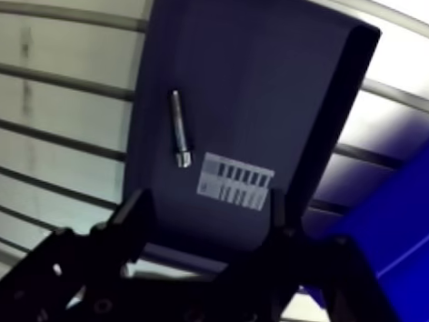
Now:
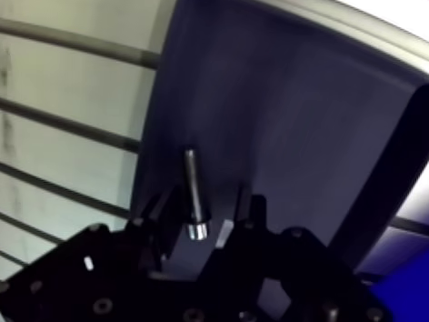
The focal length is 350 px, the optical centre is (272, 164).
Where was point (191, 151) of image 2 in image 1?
[175, 91]
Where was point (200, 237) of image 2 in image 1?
[185, 165]
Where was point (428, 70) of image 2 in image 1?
[363, 17]
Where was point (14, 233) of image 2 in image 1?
[28, 191]
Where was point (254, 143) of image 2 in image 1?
[224, 83]
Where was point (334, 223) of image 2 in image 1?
[296, 151]
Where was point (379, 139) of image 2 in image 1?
[324, 75]
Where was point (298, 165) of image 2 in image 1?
[261, 99]
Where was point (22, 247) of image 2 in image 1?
[34, 204]
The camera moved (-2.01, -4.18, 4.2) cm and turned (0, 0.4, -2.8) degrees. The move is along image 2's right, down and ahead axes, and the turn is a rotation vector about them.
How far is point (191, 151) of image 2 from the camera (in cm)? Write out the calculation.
In image 1: (175, 91)
Lens distortion: too large to triangulate
Estimated depth ~ 16.9 cm
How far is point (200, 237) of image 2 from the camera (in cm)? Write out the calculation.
In image 1: (185, 165)
Lens distortion: small
Corrected for the turn = (185, 165) rotated by (0, -0.4, 2.8) degrees = (182, 161)
Parallax in y = 161 - 237 = -76 px
Pixels from centre = 161 - 164 = -3 px
Depth = (focal length * move down - pixels from centre * move ahead) / parallax = (350 * (-4.18) - (-3) * 4.2) / (-76) = (-1463 - (-12.6)) / (-76) = -1450.4 / (-76) = 19.1 cm
